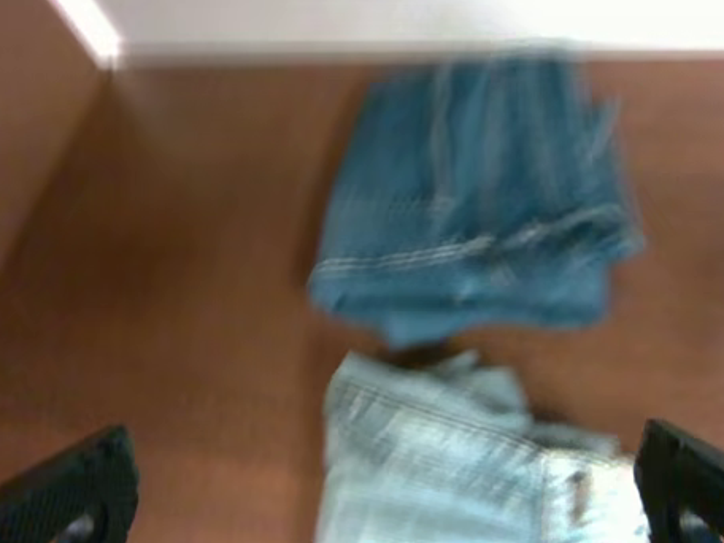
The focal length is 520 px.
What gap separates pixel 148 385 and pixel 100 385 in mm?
42

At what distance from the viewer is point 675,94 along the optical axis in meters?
0.453

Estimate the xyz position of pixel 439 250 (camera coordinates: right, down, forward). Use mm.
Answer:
(55, -15, 366)

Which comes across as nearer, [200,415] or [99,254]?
[200,415]

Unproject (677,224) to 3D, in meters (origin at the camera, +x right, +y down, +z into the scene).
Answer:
(0.252, -0.038, 0.396)

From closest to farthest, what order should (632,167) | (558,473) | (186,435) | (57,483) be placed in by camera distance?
(57,483) < (558,473) < (186,435) < (632,167)

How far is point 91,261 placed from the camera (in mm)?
489

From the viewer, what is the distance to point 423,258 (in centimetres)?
36.7

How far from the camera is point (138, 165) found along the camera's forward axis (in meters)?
0.535

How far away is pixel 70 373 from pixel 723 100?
2.012 ft

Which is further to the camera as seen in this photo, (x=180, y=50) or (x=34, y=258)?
(x=180, y=50)

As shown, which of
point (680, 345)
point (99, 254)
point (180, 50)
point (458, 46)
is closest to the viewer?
point (680, 345)

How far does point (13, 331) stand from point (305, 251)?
10.60 inches

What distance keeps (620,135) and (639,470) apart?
16.66 inches

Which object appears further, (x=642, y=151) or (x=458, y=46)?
(x=458, y=46)

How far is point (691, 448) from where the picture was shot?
0.077 metres

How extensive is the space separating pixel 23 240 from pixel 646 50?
0.638m

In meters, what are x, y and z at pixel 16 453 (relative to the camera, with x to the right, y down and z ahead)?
(-0.269, 0.142, 0.415)

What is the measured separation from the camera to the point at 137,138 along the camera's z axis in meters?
0.555

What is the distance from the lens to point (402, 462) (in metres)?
0.303

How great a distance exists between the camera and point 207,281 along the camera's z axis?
0.455 meters

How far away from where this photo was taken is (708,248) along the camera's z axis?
0.382 m

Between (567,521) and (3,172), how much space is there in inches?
22.42
